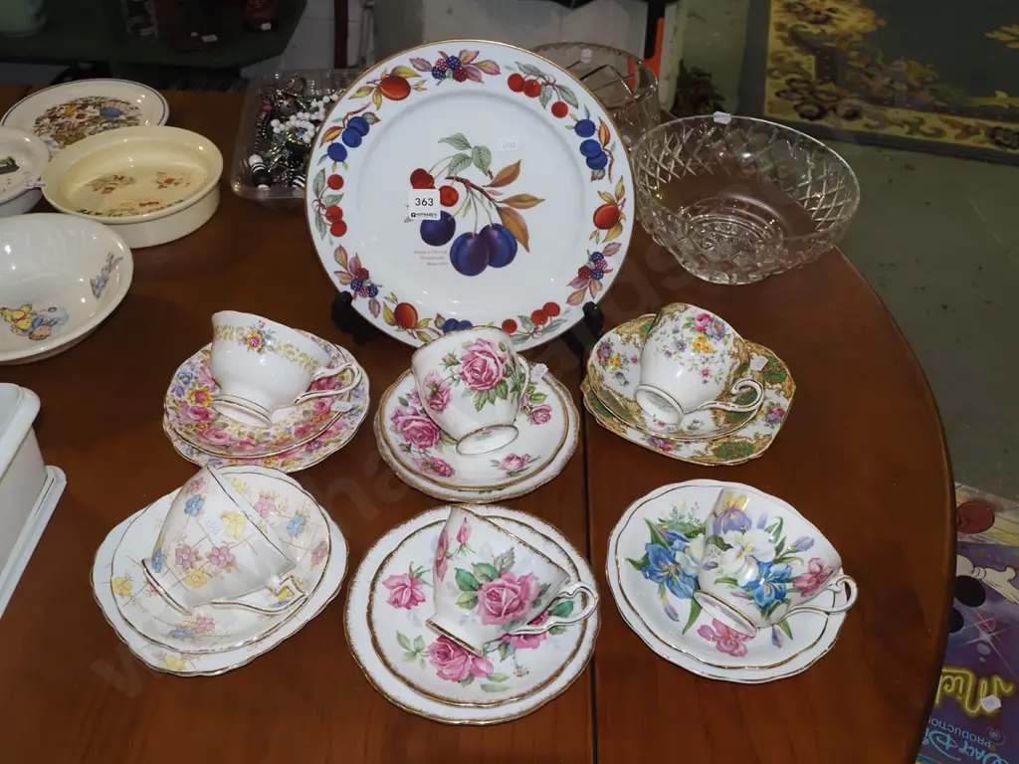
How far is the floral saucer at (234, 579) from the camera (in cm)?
62.8
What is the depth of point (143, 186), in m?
0.880
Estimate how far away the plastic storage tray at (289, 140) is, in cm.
96.1
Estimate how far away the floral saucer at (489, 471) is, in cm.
73.1
